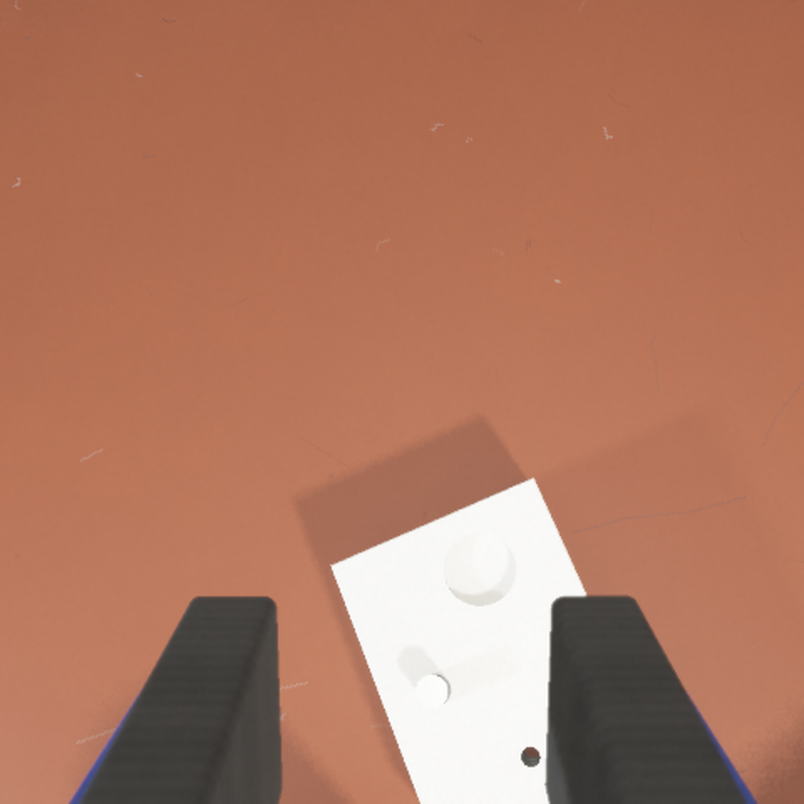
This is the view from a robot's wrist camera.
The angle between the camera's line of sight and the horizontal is 73°.
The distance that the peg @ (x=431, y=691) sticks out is 0.9 centimetres.
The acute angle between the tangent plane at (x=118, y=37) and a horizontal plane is 0°.
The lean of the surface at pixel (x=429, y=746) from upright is 90°.
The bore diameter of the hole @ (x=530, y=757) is 0.5 centimetres.
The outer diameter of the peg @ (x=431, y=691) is 0.9 centimetres.
